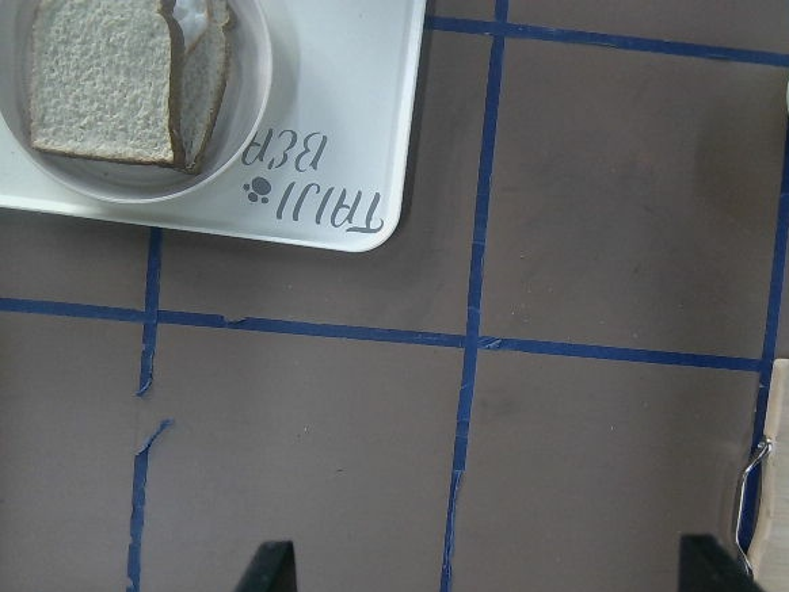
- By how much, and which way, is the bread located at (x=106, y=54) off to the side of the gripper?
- Around 0.239 metres left.
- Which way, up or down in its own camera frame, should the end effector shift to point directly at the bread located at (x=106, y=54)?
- Head up to aim at the bread located at (x=106, y=54).
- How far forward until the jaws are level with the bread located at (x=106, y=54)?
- The bread located at (x=106, y=54) is 0.293 metres ahead.
